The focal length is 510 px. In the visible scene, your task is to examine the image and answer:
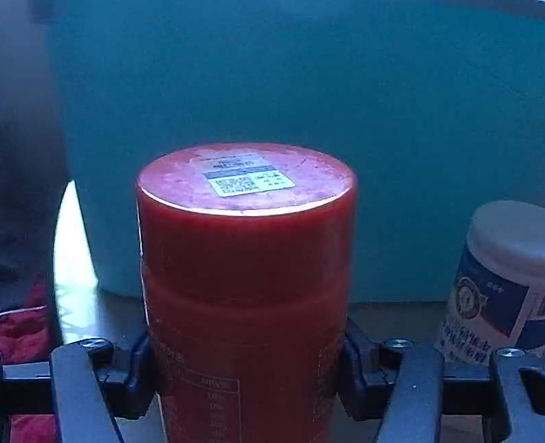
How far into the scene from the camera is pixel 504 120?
206 mm

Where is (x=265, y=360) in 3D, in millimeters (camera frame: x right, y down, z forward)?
(-1, 28, 97)

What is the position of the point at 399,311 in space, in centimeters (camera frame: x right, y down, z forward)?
(6.9, 4.9, 26.3)

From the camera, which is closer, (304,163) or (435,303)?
(304,163)

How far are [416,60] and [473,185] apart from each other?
0.234ft

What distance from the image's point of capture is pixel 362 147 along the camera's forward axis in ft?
0.688

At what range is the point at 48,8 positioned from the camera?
0.171 m

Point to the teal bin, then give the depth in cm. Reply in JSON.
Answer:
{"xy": [327, 123], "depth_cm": 20.3}

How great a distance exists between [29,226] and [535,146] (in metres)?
0.822

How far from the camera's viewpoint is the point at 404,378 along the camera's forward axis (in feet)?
0.293

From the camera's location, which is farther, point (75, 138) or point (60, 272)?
point (60, 272)

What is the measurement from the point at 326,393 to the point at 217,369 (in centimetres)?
2.9

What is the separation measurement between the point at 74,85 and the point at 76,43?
0.062 feet

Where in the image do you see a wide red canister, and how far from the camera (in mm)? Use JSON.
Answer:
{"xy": [245, 272], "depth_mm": 89}

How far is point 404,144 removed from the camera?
0.688ft

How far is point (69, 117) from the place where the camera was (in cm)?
20.0

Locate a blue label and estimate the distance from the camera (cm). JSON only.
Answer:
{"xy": [510, 279], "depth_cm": 15.9}

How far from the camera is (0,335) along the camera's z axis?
0.539m

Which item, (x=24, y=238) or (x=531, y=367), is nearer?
(x=531, y=367)

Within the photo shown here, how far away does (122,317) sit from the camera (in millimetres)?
246
